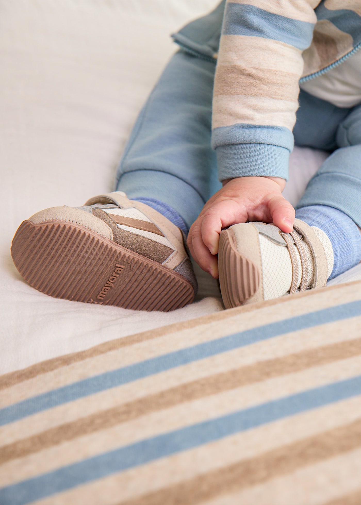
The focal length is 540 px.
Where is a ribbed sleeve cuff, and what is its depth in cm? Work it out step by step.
Pixel: (252, 161)
Edges: (217, 160), (288, 161)
Size in pixels = √((288 − 217)² + (161 − 160)²) = 71 px
Real size ≈ 5.1 cm
Depth = focal length × real size ÷ size in pixels = 540 × 5.1 ÷ 71 = 38.8 cm
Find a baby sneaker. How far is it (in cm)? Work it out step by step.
Pixel: (106, 255)
Edges: (13, 240), (193, 271)
Size in pixels = √((193 − 13)² + (271 − 240)²) = 183 px
Real size ≈ 11.6 cm
Depth = focal length × real size ÷ size in pixels = 540 × 11.6 ÷ 183 = 34.2 cm
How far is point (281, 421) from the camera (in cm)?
23.6
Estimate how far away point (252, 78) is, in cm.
39.2
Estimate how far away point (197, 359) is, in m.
0.260
